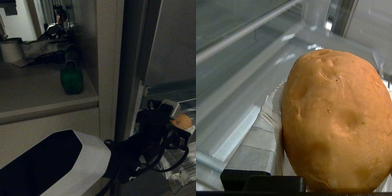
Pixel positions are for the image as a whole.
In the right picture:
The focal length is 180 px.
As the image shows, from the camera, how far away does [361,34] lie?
16.64 inches

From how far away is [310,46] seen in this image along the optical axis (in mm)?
465

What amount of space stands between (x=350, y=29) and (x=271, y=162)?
432 millimetres

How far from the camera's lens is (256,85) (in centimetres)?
36.0

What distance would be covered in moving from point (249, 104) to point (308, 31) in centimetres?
25.9

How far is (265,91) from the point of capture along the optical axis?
360 mm

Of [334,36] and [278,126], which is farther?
[334,36]

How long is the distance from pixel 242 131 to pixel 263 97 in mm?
80

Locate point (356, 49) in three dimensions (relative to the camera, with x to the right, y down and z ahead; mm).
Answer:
(159, -124, 435)

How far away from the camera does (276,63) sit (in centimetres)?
40.9

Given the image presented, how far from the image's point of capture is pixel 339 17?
1.396 ft

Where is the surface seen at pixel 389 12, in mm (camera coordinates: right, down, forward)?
(209, -190, 364)

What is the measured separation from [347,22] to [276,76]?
22.0 centimetres

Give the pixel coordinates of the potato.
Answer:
(338, 122)

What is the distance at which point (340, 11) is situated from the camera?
41.4 cm

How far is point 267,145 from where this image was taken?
0.082 m
